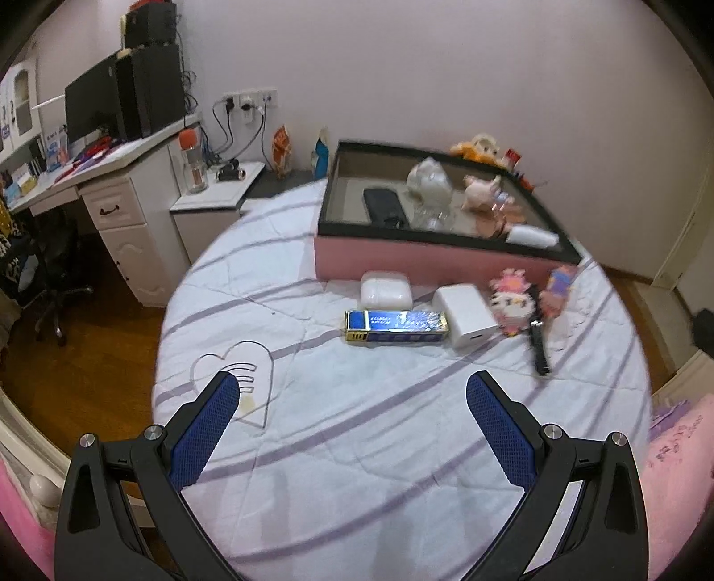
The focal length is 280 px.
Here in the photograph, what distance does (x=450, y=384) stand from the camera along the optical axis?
7.31 inches

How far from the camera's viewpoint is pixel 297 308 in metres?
0.223

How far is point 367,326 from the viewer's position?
0.203m

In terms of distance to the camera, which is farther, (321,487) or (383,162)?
(383,162)

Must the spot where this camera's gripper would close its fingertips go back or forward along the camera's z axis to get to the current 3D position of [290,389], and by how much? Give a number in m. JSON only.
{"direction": "forward", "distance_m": 0.045}

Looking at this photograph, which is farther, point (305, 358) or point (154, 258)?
point (154, 258)

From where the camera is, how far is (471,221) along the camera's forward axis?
0.336 metres

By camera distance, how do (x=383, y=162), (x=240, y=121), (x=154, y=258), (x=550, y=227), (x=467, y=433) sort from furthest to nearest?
(x=240, y=121) > (x=154, y=258) > (x=383, y=162) > (x=550, y=227) > (x=467, y=433)

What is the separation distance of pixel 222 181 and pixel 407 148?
2.907 ft

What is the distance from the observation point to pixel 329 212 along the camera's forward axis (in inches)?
11.50

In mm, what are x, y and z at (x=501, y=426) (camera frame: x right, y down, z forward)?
(51, 45, 75)

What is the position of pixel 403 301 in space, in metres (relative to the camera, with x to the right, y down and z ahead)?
(0.042, 0.006, 0.219)

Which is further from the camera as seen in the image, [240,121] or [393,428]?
[240,121]

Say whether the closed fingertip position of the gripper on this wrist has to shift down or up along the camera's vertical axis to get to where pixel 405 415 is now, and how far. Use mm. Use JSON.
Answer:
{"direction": "down", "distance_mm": 46}

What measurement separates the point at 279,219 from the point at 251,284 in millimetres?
109

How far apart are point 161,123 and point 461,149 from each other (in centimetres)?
115.7

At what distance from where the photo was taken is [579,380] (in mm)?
181

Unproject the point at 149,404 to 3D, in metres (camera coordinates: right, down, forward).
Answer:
(-0.773, 0.426, 0.787)

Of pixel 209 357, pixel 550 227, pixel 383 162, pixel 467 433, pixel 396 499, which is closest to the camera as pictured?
pixel 396 499

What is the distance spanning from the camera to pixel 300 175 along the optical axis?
1.093 meters

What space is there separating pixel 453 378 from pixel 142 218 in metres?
1.000

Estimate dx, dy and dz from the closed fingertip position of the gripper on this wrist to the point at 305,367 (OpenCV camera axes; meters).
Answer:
(-0.031, 0.017, 0.058)

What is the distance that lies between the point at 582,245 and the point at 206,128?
2.324 metres

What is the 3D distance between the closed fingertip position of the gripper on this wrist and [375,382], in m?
0.062

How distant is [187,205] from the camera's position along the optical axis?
87.2 centimetres

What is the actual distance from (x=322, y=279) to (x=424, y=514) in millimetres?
206

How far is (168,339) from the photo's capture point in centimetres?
19.3
